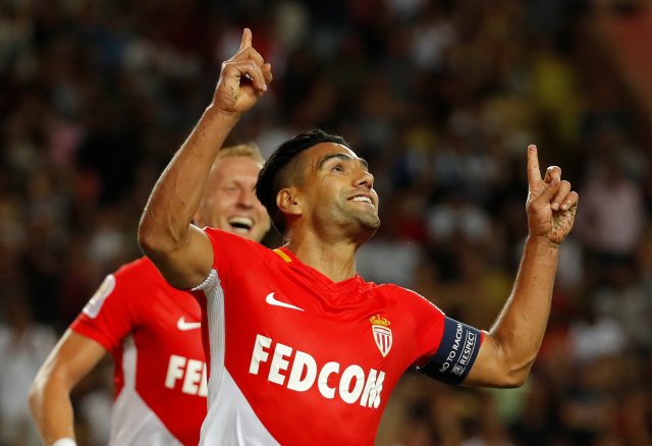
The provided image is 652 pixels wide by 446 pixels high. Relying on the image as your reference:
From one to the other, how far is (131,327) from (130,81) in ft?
45.7

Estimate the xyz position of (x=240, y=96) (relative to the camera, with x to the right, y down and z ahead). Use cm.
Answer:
(-26, -39, 765)

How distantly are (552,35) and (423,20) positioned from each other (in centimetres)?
158

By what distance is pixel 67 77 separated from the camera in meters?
23.9

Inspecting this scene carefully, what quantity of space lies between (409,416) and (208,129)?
10476mm

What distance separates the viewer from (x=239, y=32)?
25453 mm

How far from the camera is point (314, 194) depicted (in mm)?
8805

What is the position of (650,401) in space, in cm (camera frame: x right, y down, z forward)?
(246, 135, 1859)

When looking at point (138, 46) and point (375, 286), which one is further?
point (138, 46)

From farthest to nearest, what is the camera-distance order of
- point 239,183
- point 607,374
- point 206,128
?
point 607,374, point 239,183, point 206,128

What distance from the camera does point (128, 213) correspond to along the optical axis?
71.2 ft

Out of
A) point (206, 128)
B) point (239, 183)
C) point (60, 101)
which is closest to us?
point (206, 128)

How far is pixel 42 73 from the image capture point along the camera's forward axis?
23797mm

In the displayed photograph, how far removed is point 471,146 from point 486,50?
2263mm

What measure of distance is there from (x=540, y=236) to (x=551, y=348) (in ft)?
35.6

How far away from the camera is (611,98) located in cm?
2630

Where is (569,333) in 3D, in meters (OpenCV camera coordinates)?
(2.02, 0.92, 20.37)

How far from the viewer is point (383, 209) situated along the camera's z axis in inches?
866

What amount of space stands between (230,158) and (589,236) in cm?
1164

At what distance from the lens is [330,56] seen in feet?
84.1

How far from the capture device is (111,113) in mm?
23656

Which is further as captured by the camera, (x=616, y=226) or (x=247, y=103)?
(x=616, y=226)
